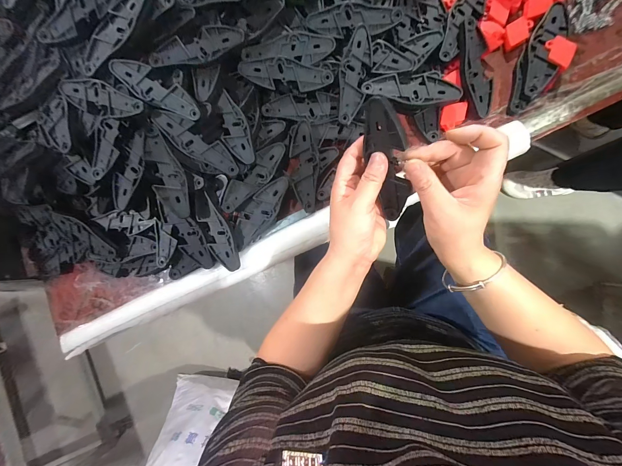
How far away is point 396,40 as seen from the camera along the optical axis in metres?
0.371

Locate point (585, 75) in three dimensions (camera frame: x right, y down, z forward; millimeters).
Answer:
(362, -208, 345)

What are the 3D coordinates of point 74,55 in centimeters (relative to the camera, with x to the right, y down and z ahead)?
(-31.2, -23.4, 34.4)

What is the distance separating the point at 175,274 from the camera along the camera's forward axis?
39.5cm

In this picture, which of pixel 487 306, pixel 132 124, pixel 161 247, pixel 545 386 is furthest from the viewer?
pixel 161 247

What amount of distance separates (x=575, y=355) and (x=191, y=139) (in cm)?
49.8

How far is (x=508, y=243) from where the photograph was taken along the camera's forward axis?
100.7 centimetres

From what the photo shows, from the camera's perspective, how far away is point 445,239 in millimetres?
251

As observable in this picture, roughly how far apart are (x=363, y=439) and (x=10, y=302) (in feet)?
6.264

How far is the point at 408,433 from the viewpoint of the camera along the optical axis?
0.209 metres

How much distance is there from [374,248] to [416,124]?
0.206 m

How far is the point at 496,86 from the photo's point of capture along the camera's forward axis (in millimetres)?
365

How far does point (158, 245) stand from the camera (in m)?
0.391

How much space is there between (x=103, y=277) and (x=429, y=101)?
1.841 feet

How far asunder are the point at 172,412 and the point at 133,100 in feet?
3.416

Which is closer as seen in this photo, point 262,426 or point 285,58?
point 262,426

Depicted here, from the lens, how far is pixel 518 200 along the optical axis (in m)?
0.962

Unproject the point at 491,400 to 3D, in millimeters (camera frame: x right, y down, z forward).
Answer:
(141, 131, 204)

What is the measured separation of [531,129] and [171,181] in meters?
0.483

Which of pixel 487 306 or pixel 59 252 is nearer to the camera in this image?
pixel 487 306

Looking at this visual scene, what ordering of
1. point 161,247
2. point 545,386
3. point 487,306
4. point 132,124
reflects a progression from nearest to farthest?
point 545,386, point 487,306, point 132,124, point 161,247

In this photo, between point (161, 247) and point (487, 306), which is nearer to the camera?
point (487, 306)

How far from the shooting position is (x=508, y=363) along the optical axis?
0.751 ft
